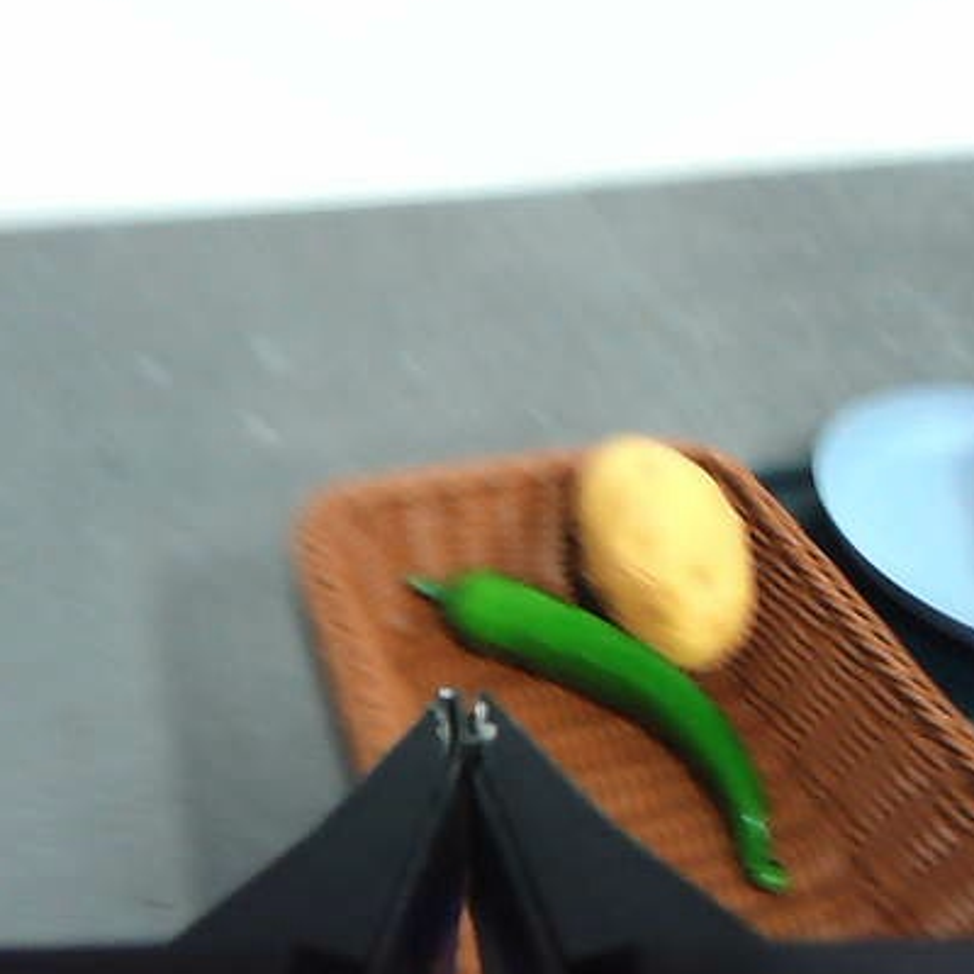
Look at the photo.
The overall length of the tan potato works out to ninety-six millimetres.
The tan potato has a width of sixty-three millimetres.
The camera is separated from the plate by five hundred fifty-eight millimetres.
